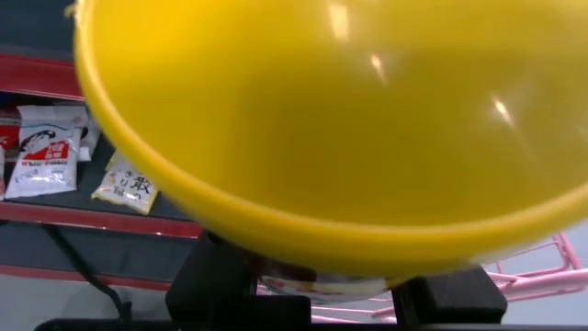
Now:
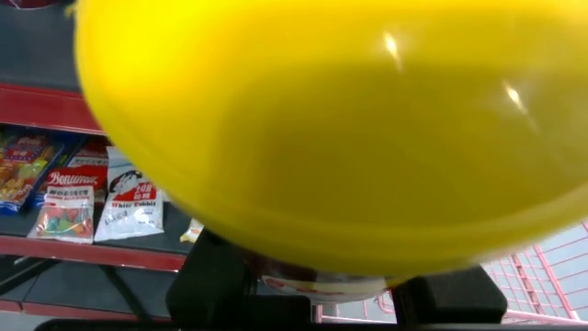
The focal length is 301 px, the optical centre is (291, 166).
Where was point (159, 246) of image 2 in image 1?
[69, 203]
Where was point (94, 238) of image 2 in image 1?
[4, 195]
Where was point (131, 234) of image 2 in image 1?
[42, 192]
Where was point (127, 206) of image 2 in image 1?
[37, 165]
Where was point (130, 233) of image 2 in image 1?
[41, 190]
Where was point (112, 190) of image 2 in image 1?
[22, 149]
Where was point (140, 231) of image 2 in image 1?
[50, 189]
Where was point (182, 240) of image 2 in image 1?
[93, 197]
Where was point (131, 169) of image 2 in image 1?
[45, 129]
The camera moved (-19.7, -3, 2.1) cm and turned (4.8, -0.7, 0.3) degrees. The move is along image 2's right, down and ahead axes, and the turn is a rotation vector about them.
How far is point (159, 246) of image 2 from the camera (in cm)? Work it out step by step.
In image 1: (69, 203)
Lens distortion: small
Without the rotation = (69, 203) rotated by (-4.8, 0.7, -0.3) degrees = (72, 230)
Disparity in x = 72 - 159 = -87 px
Pixels from centre = 72 - 291 = -219 px
Depth = (focal length * move right - pixels from centre * move ahead) / disparity = (301 * (-19.7) - (-219) * 2.1) / (-87) = (-5929.7 - (-459.9)) / (-87) = -5469.8 / (-87) = 62.9 cm
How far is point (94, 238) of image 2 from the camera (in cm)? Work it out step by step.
In image 1: (4, 195)
Lens distortion: small
Without the rotation = (4, 195) rotated by (-4.8, 0.7, -0.3) degrees = (8, 222)
Disparity in x = 8 - 94 = -86 px
Pixels from centre = 8 - 291 = -283 px
Depth = (focal length * move right - pixels from centre * move ahead) / disparity = (301 * (-19.7) - (-283) * 2.1) / (-86) = (-5929.7 - (-594.3)) / (-86) = -5335.4 / (-86) = 62.0 cm
